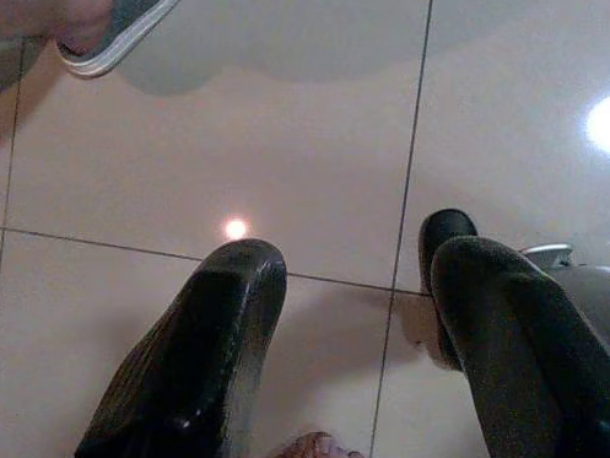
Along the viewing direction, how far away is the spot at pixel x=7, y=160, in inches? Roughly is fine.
Approximately 28 inches
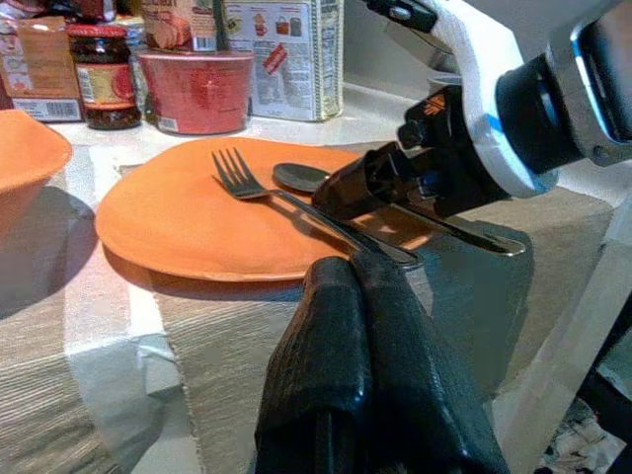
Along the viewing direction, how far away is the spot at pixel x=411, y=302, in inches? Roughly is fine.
Approximately 3 inches
